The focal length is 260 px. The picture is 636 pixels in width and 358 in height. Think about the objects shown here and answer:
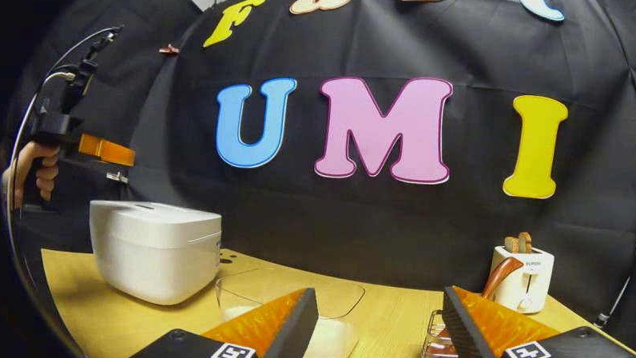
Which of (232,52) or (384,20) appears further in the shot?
(232,52)

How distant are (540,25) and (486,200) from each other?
0.71 meters

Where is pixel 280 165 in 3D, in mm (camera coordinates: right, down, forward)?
(-117, -48, 774)

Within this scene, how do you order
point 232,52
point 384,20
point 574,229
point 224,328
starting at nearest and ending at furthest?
point 224,328
point 574,229
point 384,20
point 232,52

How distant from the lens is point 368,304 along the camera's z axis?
53.0 centimetres

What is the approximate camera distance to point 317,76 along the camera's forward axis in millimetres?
732

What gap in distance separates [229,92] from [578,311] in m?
1.39

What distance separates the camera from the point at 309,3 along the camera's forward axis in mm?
770

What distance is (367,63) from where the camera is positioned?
0.68 m

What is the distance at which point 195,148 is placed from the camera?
90.9 cm

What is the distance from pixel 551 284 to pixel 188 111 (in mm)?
1438

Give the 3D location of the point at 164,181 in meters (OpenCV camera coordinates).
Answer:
(-0.702, 0.012, 1.000)

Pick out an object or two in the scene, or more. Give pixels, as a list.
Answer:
- single white rice cooker (156, 251)

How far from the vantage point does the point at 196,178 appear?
91.4 centimetres

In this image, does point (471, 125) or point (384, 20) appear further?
point (384, 20)

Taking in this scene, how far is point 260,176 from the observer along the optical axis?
804mm

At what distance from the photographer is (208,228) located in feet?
1.60

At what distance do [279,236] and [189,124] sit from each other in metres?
0.61
